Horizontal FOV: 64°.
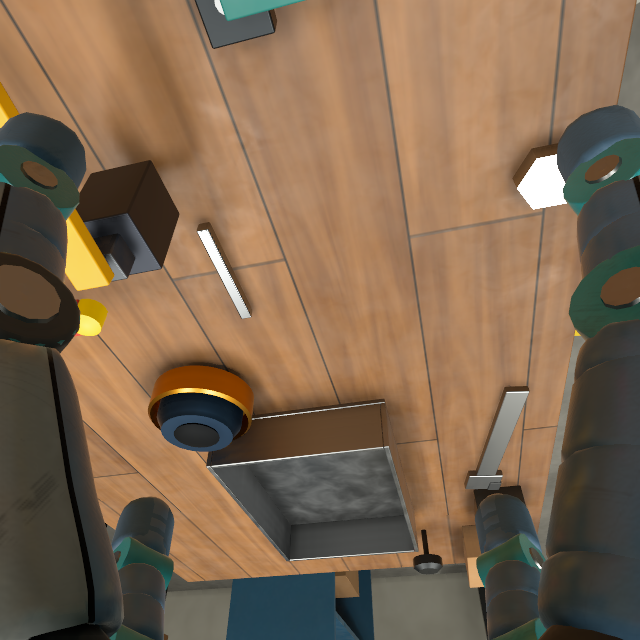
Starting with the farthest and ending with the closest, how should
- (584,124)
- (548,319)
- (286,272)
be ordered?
1. (548,319)
2. (286,272)
3. (584,124)

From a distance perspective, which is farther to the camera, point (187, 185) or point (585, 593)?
point (187, 185)

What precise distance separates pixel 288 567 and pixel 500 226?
1.16 m

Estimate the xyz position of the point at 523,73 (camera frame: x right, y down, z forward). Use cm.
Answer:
(17.1, -20.8, 43.3)

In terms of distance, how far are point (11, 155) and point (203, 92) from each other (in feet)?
1.34

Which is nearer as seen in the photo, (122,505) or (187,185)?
(187,185)

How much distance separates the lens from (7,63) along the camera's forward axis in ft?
1.41

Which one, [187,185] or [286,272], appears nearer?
[187,185]

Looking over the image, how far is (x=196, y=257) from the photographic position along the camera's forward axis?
583 millimetres

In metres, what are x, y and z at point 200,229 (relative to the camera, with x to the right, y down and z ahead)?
(-0.125, -0.095, 0.539)

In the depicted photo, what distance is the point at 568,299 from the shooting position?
628mm

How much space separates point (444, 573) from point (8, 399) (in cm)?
470.6

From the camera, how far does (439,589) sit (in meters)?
4.10

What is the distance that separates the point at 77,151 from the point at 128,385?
2.385 feet

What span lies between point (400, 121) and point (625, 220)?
43.0cm

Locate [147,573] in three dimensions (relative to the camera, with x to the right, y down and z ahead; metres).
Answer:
(-0.042, 0.062, 0.125)

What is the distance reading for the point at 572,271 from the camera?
0.59 meters

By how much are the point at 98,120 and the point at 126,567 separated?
444mm

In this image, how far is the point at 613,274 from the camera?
64mm

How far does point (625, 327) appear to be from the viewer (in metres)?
0.06

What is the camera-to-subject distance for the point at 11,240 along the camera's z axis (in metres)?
0.07

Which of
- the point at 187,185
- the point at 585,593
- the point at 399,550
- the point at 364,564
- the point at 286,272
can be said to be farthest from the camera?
the point at 364,564

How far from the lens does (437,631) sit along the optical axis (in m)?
3.91
